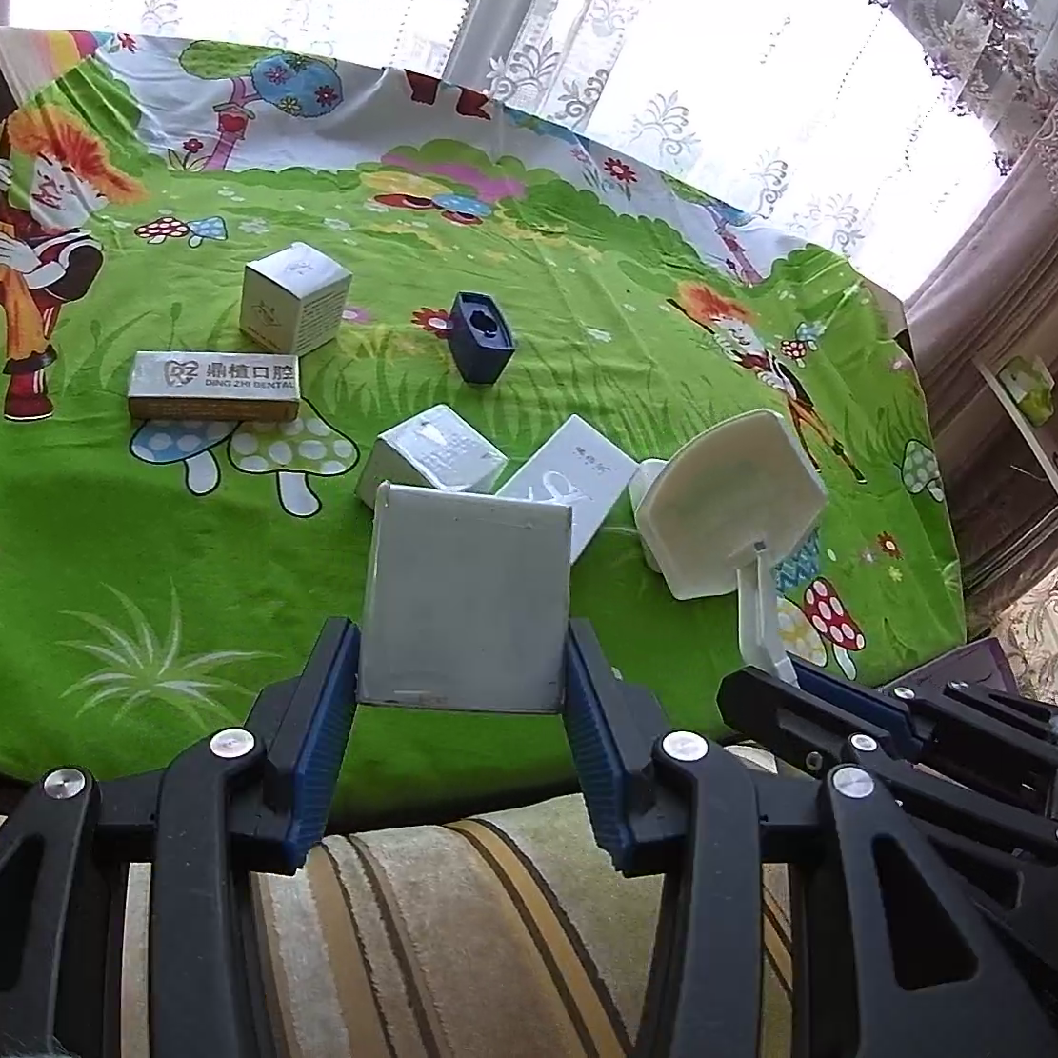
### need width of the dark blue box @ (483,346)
3.5cm

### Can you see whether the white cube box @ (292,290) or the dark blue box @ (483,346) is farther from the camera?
the dark blue box

